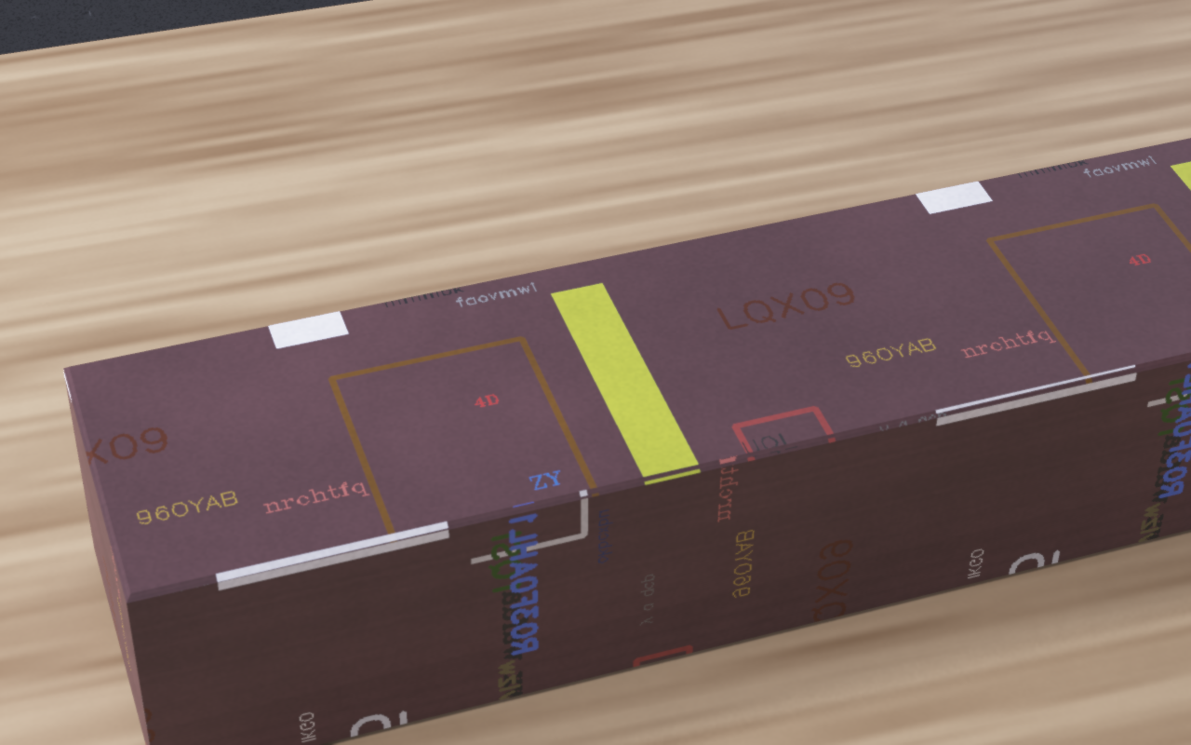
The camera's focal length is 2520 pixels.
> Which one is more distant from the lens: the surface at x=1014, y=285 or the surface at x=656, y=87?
surface at x=656, y=87
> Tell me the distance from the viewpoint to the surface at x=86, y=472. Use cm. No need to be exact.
36
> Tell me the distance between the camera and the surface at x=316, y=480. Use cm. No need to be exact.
34
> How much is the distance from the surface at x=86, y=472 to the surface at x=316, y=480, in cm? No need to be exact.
4
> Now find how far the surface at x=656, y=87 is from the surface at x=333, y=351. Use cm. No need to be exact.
14
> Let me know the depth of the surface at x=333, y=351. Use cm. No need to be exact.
36
